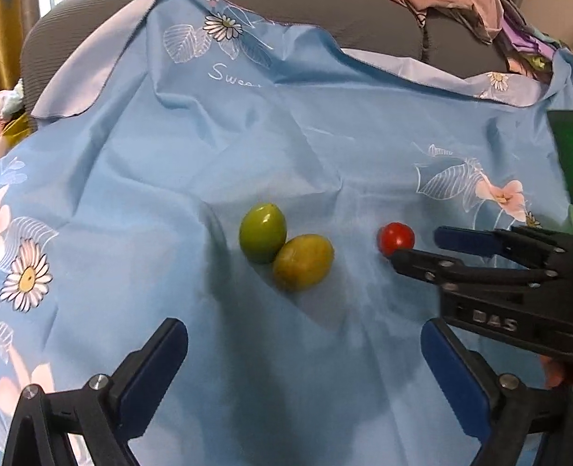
- Looking at this photo, what's the depth of the grey sofa at x=378, y=14? Tell me briefly.
- The depth is 39.7 cm.
- Tell me how far into the scene the tomato at x=395, y=237 sits, measured from the camera. Tell me briefly.
- Somewhere near 21.1 cm.
- How far apart are the grey sofa at x=378, y=14 and the tomato at x=395, y=237 in real space, point to point? Tell me briefly.
- Around 45.7 cm, point to point.
